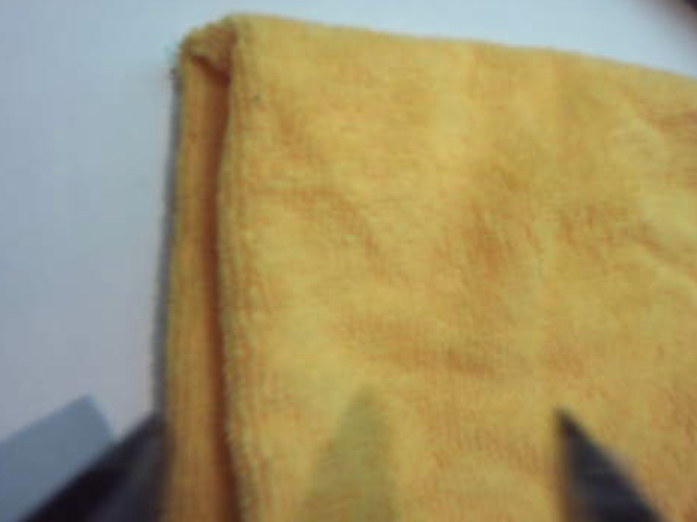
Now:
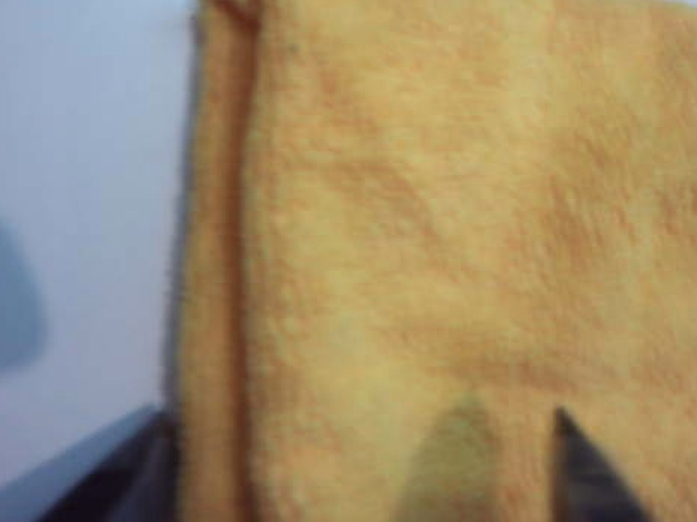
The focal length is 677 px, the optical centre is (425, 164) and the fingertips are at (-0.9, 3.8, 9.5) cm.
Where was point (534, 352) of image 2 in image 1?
[458, 342]
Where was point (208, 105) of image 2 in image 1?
[188, 142]
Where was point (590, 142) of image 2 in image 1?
[503, 170]
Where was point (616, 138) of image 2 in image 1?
[524, 166]
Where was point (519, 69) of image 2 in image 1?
[445, 110]
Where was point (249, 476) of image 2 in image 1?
[226, 438]
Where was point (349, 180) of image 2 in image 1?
[303, 202]
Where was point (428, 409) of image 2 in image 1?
[370, 387]
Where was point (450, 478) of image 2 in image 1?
[388, 444]
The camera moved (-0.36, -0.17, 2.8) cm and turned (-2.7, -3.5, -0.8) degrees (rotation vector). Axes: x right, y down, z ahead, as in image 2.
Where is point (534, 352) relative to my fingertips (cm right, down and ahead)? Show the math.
Match in image 1: (458, 342)
Lens distortion: small
Corrected for the turn = (458, 342) rotated by (2.7, 3.5, 0.8) degrees = (497, 310)
Parallax in y = 310 - 352 = -42 px
Pixels from centre = 310 - 164 = 146 px
Depth = (focal length · move down - pixels from centre · move ahead) / parallax = (677 · (-0.17) - 146 · 2.8) / (-42) = (-115.09 - 408.8) / (-42) = -523.89 / (-42) = 12.5 cm
Right of the camera = (x - centre x) · depth / focal length = (534 - 425) · 12.5 / 677 = 2.0 cm
Down from the camera = (y - centre y) · depth / focal length = (352 - 164) · 12.5 / 677 = 3.5 cm
Offset = (right, down, depth) - fingertips = (2.0, 3.5, 12.5) - (-0.9, 3.8, 9.5) = (2.9, -0.3, 3.0) cm
If I closed now, would that point be between the fingertips? no
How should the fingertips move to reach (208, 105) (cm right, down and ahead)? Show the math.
Match in image 1: (188, 142)
Lens distortion: small
Corrected for the turn = (188, 142) rotated by (2.7, 3.5, 0.8) degrees = (233, 108)
Parallax in x = 233 - 208 = 25 px
Pixels from centre = 233 - 425 = -192 px
Depth = (focal length · move right - pixels from centre · move ahead) / parallax = (677 · (-0.36) - (-192) · 2.8) / 25 = (-243.72 - (-537.6)) / 25 = 293.88 / 25 = 11.8 cm
Right of the camera = (x - centre x) · depth / focal length = (208 - 425) · 11.8 / 677 = -3.8 cm
Down from the camera = (y - centre y) · depth / focal length = (105 - 164) · 11.8 / 677 = -1.0 cm
Offset = (right, down, depth) - fingertips = (-3.8, -1.0, 11.8) - (-0.9, 3.8, 9.5) = (-2.9, -4.8, 2.3) cm
If I closed now, would that point be between the fingertips? no
